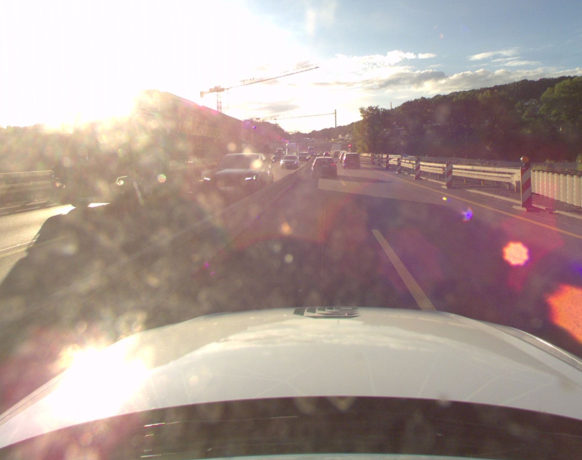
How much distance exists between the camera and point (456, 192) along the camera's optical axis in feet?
50.8

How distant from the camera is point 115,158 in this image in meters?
11.8

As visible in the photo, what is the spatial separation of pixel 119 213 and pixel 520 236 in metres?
10.3

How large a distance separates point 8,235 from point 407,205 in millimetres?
9837

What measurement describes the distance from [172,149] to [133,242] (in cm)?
813

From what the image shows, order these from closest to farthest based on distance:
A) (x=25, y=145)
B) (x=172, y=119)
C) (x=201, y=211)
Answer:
(x=201, y=211) < (x=172, y=119) < (x=25, y=145)

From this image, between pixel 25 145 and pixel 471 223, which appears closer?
pixel 471 223

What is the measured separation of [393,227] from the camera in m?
8.41

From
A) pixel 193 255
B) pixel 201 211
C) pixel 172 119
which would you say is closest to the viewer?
pixel 193 255

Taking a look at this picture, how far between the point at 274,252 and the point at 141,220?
513 cm

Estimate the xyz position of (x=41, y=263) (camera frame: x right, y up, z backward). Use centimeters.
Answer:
(-368, -44, -635)

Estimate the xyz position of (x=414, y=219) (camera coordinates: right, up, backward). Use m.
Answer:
(2.97, 0.25, -9.37)

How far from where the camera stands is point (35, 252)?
7.05 meters

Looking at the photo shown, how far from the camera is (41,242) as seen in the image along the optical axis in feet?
26.0

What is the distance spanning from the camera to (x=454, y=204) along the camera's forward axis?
11.9 m

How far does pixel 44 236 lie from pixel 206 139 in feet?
37.3

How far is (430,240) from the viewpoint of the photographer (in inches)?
279

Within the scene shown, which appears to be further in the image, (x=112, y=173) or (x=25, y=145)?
(x=25, y=145)

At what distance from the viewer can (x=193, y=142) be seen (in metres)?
17.1

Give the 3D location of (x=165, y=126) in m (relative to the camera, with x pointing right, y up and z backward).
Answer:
(-4.51, 3.72, -14.22)

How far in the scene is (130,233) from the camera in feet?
28.4

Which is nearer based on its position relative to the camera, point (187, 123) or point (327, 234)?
point (327, 234)

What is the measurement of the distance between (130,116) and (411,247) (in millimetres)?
11717
